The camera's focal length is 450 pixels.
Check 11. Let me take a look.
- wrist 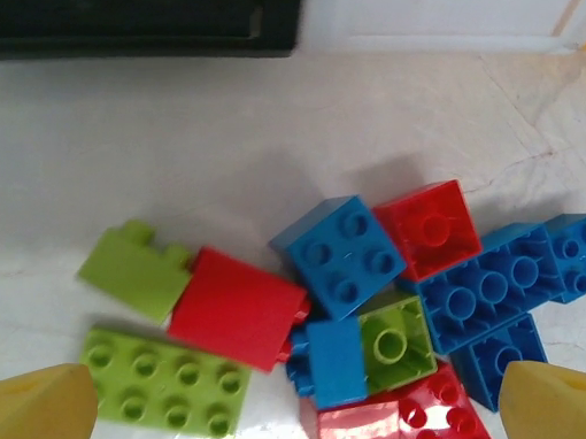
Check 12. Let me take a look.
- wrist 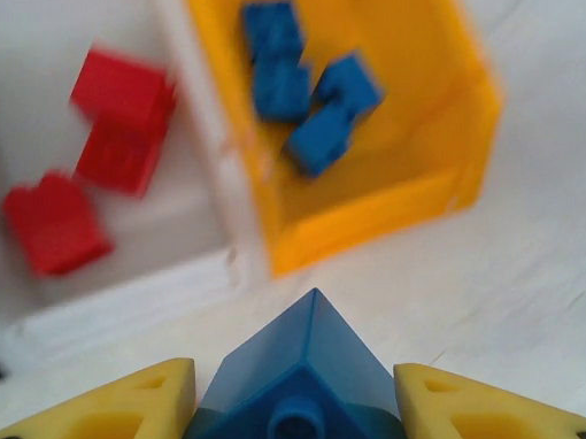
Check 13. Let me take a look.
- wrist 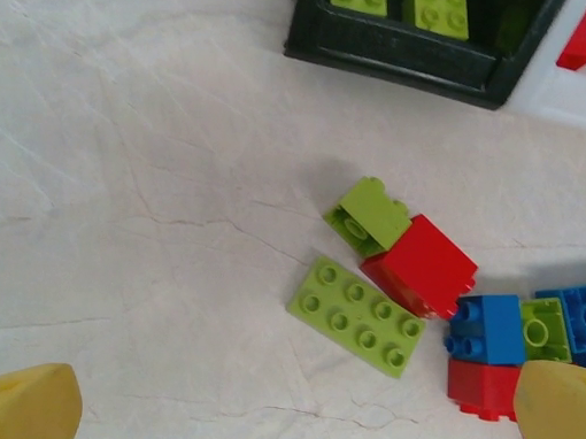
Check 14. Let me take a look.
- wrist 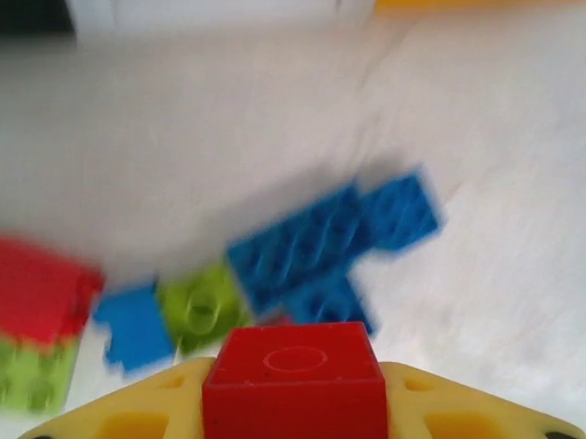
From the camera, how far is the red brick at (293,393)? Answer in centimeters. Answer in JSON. {"estimate_cm": 7.2}
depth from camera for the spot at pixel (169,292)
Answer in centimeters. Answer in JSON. {"estimate_cm": 17.9}
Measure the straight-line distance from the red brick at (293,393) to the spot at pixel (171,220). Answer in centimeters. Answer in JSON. {"estimate_cm": 14.3}
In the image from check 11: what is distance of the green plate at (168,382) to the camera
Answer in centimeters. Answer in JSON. {"estimate_cm": 16.8}
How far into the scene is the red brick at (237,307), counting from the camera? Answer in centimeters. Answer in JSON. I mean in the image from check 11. {"estimate_cm": 15.3}
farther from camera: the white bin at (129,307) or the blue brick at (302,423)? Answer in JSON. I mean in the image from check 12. {"estimate": "white bin"}
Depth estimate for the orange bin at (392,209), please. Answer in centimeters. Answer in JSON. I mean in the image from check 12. {"estimate_cm": 22.4}
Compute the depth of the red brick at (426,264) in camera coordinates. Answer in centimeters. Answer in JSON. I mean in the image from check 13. {"estimate_cm": 20.7}
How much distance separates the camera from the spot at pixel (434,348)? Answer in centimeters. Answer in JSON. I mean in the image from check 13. {"estimate_cm": 23.2}
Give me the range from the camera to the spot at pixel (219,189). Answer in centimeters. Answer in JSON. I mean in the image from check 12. {"estimate_cm": 18.7}
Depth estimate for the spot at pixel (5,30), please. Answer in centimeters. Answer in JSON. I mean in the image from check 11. {"estimate_cm": 13.4}
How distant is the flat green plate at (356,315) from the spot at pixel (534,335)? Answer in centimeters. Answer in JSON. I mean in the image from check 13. {"estimate_cm": 9.1}
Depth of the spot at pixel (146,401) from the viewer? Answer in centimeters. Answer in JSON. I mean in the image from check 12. {"estimate_cm": 7.3}
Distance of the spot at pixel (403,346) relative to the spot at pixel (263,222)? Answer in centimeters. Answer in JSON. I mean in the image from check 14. {"estimate_cm": 9.1}
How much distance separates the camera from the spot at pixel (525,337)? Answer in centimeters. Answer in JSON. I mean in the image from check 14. {"estimate_cm": 23.4}
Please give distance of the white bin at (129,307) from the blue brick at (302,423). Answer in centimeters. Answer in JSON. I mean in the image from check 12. {"estimate_cm": 14.4}
